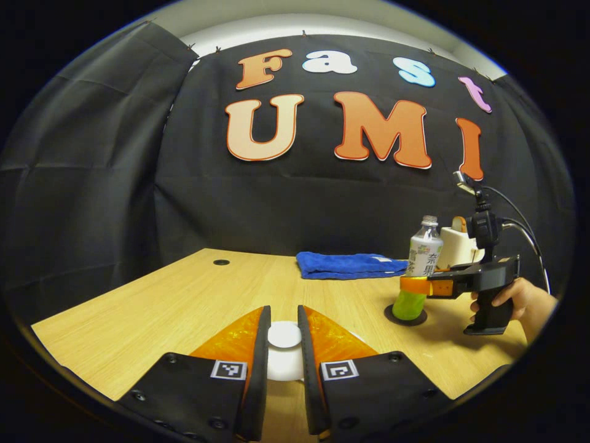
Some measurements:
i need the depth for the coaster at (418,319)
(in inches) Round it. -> 11 in
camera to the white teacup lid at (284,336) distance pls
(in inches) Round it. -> 4 in
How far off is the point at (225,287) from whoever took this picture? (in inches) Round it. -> 16 in
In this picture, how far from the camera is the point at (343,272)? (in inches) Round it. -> 21 in
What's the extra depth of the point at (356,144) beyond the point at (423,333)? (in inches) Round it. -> 15 in
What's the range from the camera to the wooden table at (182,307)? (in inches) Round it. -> 12 in
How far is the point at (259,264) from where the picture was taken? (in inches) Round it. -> 23 in
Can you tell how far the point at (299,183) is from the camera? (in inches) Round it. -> 26 in
